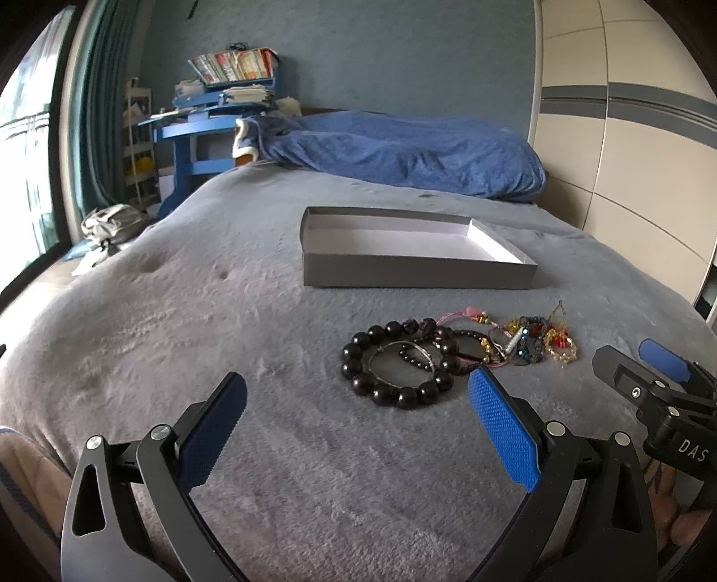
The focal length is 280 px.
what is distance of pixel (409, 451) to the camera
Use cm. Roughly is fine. About 13 centimetres from the camera.
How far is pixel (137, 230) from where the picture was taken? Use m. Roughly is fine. Looks like 1.15 metres.
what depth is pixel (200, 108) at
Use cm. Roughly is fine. Somewhere near 115 centimetres.
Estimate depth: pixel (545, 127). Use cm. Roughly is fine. I'd estimate 144 centimetres.
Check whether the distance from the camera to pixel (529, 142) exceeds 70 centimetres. Yep
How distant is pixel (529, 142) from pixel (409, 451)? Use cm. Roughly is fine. Estimated: 240 centimetres.
